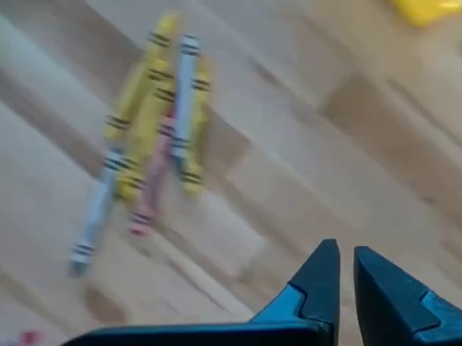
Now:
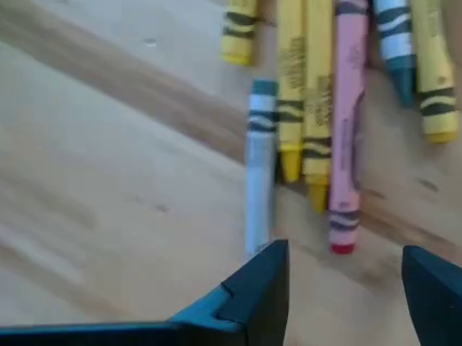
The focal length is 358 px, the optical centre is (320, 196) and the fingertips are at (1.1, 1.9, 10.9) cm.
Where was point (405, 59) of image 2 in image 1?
[181, 158]
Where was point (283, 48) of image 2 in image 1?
[134, 139]
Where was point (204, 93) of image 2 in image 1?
[89, 143]
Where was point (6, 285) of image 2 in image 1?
out of view
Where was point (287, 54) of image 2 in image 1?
[135, 141]
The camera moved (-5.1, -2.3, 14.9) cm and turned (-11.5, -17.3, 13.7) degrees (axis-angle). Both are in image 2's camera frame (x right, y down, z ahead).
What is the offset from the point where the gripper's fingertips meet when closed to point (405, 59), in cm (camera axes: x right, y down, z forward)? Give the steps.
In image 1: (181, 158)
Lens distortion: small
Corrected for the turn = (181, 158) rotated by (11.5, 17.3, -13.7) degrees = (279, 109)
Shift in x = 279 - 405 = -126 px
Pixels from centre = 279 - 320 = -41 px
Depth = (focal length * move right - pixels from centre * move ahead) / shift = (358 * (-5.1) - (-41) * 14.9) / (-126) = (-1825.8 - (-610.9)) / (-126) = -1214.9 / (-126) = 9.6 cm
Right of the camera = (x - centre x) * depth / focal length = (405 - 320) * 9.6 / 358 = 2.3 cm
Down from the camera = (y - centre y) * depth / focal length = (59 - 196) * 9.6 / 358 = -3.7 cm
From the fingertips = (right, down, depth) - fingertips = (2.3, -3.7, 9.6) - (1.1, 1.9, 10.9) = (1.2, -5.6, -1.3) cm
Between the fingers? no
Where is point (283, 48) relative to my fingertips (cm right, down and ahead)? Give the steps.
In image 1: (134, 139)
Lens distortion: small
Corrected for the turn = (134, 139) rotated by (11.5, 17.3, -13.7) degrees = (235, 104)
Shift in y = 104 - 48 = 56 px
Pixels from centre = 104 - 196 = -92 px
Depth = (focal length * move down - pixels from centre * move ahead) / shift = (358 * (-2.3) - (-92) * 14.9) / 56 = (-823.4 - (-1370.8)) / 56 = 547.4 / 56 = 9.8 cm
Right of the camera = (x - centre x) * depth / focal length = (283 - 320) * 9.8 / 358 = -1.0 cm
Down from the camera = (y - centre y) * depth / focal length = (48 - 196) * 9.8 / 358 = -4.1 cm
From the fingertips = (right, down, depth) - fingertips = (-1.0, -4.1, 9.8) - (1.1, 1.9, 10.9) = (-2.1, -6.0, -1.1) cm
Between the fingers? no
